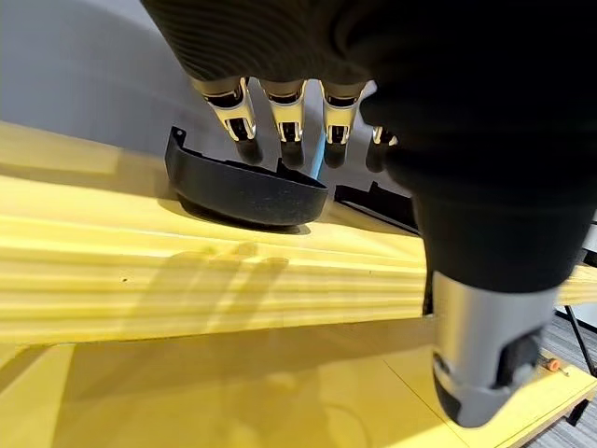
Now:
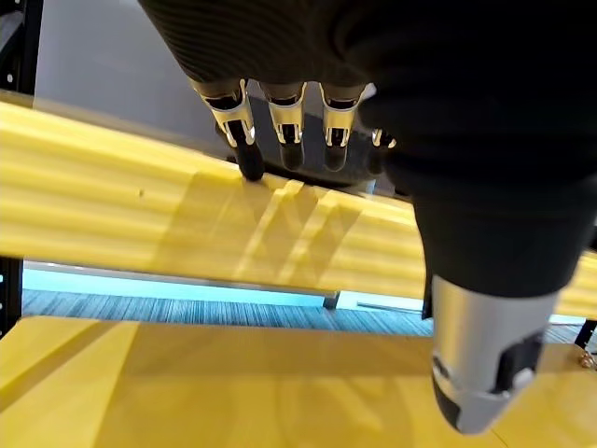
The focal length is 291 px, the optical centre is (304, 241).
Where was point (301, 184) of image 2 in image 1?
[251, 249]
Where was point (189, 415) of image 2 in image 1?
[142, 433]
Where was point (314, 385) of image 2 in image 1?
[263, 385]
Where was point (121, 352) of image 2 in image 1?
[59, 378]
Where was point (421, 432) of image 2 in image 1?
[356, 412]
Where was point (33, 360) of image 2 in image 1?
out of view
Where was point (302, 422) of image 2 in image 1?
[253, 421]
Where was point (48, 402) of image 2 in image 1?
out of view
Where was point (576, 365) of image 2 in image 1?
hidden
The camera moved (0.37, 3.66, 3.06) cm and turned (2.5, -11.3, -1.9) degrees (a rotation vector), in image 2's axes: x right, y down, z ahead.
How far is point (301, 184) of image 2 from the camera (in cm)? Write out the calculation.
Same point in image 1: (251, 249)
Lens distortion: small
With the camera's turn undone = (251, 249) rotated by (-2.5, 11.3, 1.9) degrees = (308, 261)
Disparity in y = 261 - 184 = 77 px
Pixels from centre = 261 - 241 = 20 px
Depth = (focal length * move down - pixels from centre * move ahead) / disparity = (291 * 3.66 - 20 * 3.06) / 77 = (1065.06 - 61.2) / 77 = 1003.86 / 77 = 13.0 cm
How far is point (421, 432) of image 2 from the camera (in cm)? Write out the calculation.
Same point in image 1: (356, 412)
Lens distortion: small
With the camera's turn undone = (356, 412) rotated by (-2.5, 11.3, 1.9) degrees = (414, 443)
Disparity in y = 443 - 432 = 11 px
Pixels from centre = 443 - 241 = 202 px
Depth = (focal length * move down - pixels from centre * move ahead) / disparity = (291 * 3.66 - 202 * 3.06) / 11 = (1065.06 - 618.12) / 11 = 446.94 / 11 = 40.6 cm
